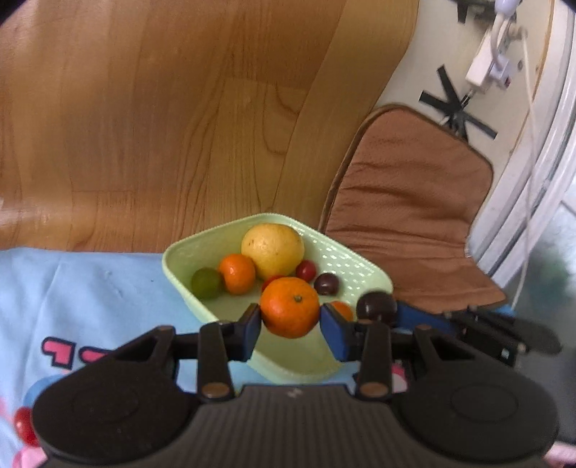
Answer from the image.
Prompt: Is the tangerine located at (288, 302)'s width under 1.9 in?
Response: Yes

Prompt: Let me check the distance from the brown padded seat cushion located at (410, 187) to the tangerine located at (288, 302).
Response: 12.3 in

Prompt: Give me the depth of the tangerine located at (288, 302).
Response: 5.6 in

